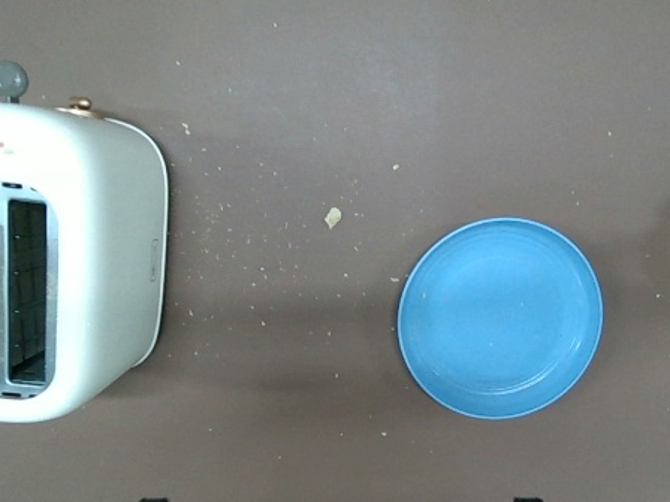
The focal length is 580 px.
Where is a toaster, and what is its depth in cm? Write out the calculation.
Location: (68, 181)
Endpoints: (32, 106), (32, 420)
Size in the image = 420 - 106 = 314 px
Physical size ≈ 21.5 cm
Distance = focal length · physical size / size in the image = 580 · 21.5 / 314 = 39.7 cm
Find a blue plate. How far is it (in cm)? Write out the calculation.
Location: (500, 308)
Endpoints: (398, 318), (601, 318)
Size in the image = 601 - 398 = 203 px
Physical size ≈ 19.8 cm
Distance = focal length · physical size / size in the image = 580 · 19.8 / 203 = 56.6 cm
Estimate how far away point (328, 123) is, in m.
0.54
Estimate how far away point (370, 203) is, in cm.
55.1
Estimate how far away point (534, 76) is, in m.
0.54
